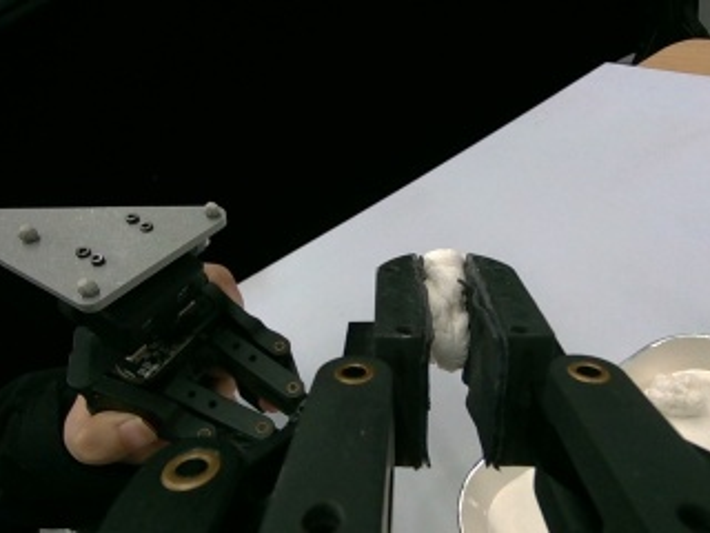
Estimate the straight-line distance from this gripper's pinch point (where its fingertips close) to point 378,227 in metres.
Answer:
0.368

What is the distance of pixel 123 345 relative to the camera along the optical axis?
196mm

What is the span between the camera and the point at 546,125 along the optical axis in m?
0.471

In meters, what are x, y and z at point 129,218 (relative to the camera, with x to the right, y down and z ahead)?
(-0.083, -0.018, 0.187)

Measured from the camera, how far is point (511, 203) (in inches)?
15.72

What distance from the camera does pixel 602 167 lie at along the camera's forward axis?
0.374 m

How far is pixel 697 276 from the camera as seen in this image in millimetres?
255

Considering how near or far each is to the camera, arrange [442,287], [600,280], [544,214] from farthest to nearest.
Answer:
[544,214]
[600,280]
[442,287]

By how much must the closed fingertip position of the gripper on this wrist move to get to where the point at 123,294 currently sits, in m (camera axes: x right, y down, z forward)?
(-0.097, 0.003, 0.060)

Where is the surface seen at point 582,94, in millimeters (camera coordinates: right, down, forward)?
(239, -181, 484)

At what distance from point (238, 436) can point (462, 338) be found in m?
0.138

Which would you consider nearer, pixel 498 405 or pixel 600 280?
pixel 498 405

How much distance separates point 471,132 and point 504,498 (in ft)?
3.210

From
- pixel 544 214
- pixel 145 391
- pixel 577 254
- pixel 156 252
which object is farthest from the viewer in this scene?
pixel 544 214

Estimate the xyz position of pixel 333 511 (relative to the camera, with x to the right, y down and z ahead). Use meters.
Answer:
(-0.002, 0.024, 0.048)

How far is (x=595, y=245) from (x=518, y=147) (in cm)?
18.5

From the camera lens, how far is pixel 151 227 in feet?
0.608

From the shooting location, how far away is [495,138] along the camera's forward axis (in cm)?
50.3

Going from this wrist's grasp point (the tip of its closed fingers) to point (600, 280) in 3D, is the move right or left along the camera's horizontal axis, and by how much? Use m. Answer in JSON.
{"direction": "right", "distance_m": 0.135}

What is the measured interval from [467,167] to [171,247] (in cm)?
36.7

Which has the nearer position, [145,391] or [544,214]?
[145,391]

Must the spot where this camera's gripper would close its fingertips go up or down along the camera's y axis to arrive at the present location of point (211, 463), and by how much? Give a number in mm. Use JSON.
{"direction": "down", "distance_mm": 16}

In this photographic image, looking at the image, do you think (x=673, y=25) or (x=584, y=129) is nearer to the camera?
(x=584, y=129)

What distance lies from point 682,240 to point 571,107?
0.806ft

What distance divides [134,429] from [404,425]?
16.4 centimetres

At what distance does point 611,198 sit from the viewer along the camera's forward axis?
1.114ft

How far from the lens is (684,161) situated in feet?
1.086
